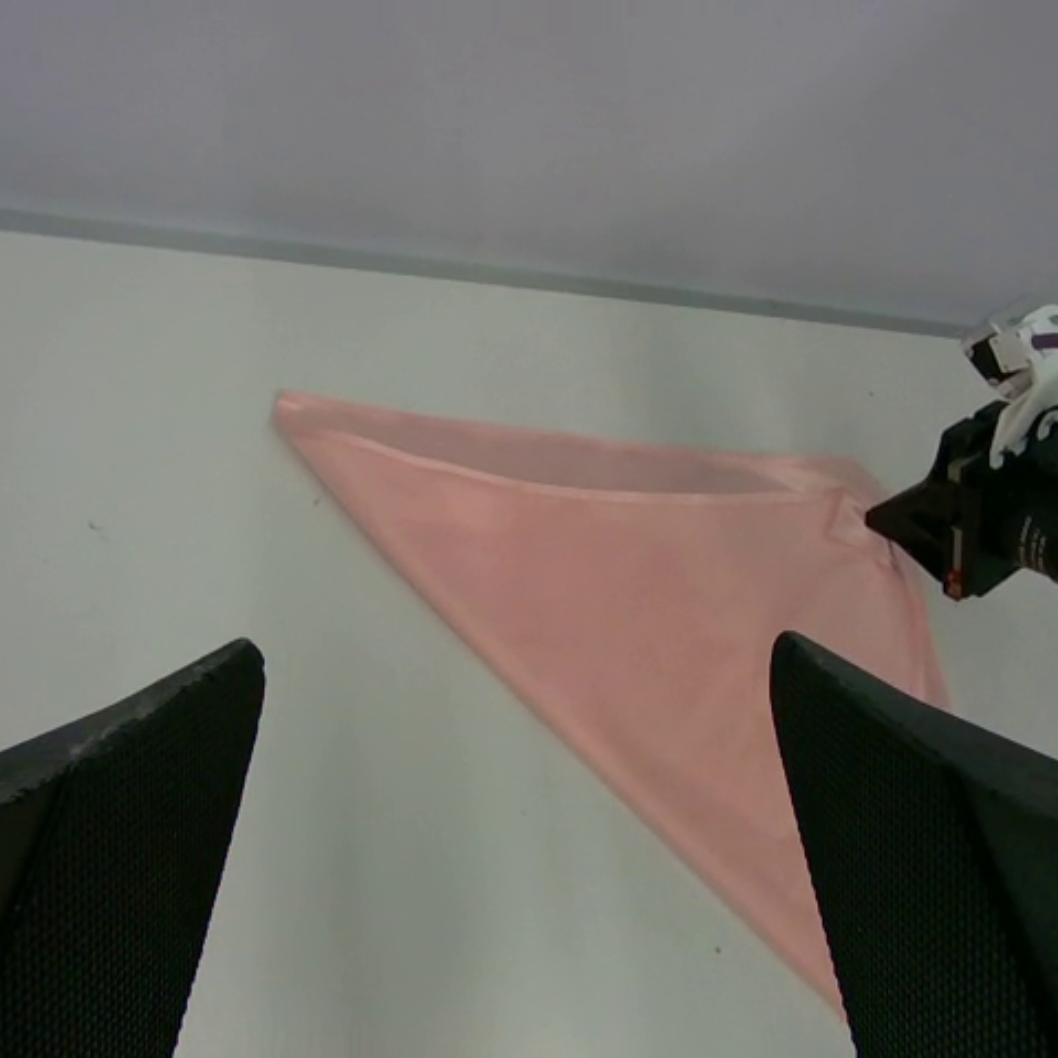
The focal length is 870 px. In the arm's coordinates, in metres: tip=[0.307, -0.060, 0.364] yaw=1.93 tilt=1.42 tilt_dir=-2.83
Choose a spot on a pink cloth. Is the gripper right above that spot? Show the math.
Pink cloth: at (624, 578)
Spot straight below the gripper: (321, 911)
Gap right in the image ≈ 0.179 m
Gap up in the image ≈ 0.216 m
Image right, in the arm's axes = (cos(yaw), sin(yaw)) = (cos(1.93), sin(1.93)) = (-0.352, 0.936)
Image up, in the arm's axes = (-sin(yaw), cos(yaw)) = (-0.936, -0.352)
Move = gap right × image right + gap up × image up = 0.179 × (-0.352, 0.936) + 0.216 × (-0.936, -0.352) = (-0.265, 0.092) m
New position = tip + move = (0.307, -0.060) + (-0.265, 0.092) = (0.042, 0.032) m
Distance to move = √((-0.265)² + 0.092²) = 0.281 m
Lined up (within 0.02 m)? 0.281 ≥ 0.02, so no
